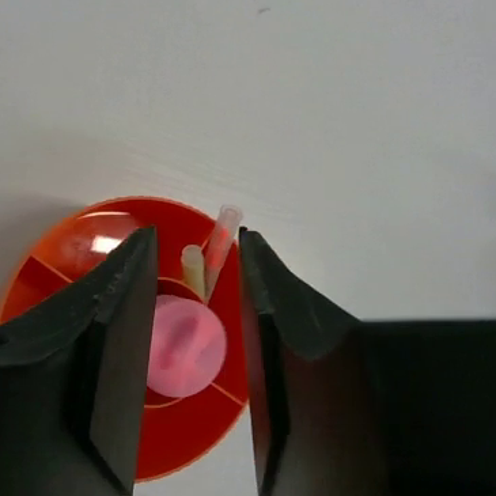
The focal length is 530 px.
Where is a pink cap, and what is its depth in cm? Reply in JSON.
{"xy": [189, 336], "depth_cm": 23.0}
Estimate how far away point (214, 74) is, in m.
0.428
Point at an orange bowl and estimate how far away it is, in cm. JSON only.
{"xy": [182, 428], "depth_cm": 29.3}
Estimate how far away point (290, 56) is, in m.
0.461
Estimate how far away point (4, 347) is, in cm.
7.0
